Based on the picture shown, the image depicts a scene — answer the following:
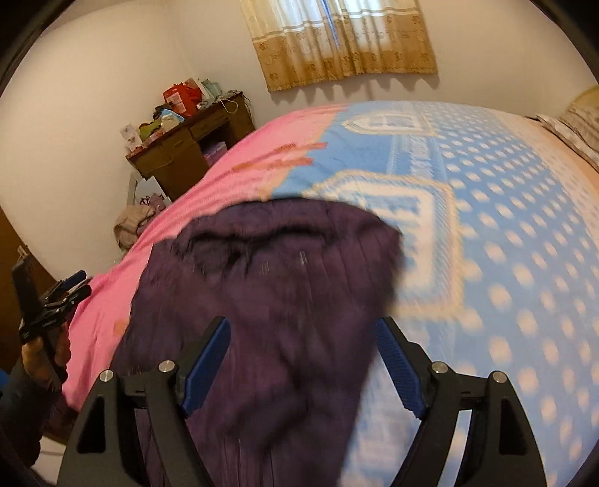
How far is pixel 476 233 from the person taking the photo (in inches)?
11.06

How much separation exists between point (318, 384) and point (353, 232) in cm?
20.3

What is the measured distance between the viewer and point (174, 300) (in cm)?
33.3

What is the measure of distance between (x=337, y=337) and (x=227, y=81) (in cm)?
248.8

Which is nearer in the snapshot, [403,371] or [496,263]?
[403,371]

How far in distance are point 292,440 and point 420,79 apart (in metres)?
2.060

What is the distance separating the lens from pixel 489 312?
0.666ft

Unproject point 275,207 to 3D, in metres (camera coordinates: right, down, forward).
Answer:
(-0.048, -0.089, 0.413)

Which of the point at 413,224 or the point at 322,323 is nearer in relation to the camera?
the point at 322,323

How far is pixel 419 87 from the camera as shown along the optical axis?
4.103 ft

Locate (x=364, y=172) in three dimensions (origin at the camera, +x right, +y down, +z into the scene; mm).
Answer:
(135, -184, 466)

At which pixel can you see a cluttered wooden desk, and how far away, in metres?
(187, 150), 1.436 metres

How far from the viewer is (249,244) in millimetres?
373

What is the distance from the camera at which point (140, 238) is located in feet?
1.834

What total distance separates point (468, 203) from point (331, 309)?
1.031ft

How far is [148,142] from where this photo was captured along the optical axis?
1.209 meters

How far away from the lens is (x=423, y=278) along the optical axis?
265 mm

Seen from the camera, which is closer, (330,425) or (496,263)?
(330,425)
